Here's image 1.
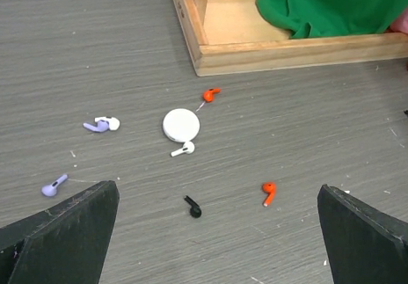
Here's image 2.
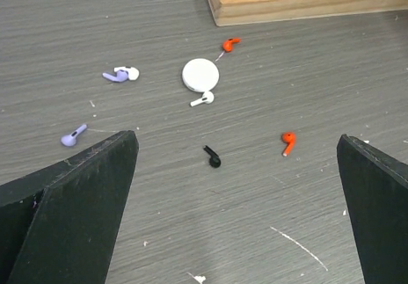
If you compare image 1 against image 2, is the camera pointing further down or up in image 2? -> down
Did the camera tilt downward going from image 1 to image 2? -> yes
